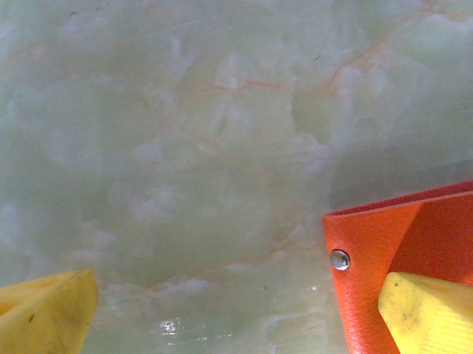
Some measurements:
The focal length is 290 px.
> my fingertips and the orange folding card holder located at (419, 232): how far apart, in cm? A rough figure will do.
around 6 centimetres
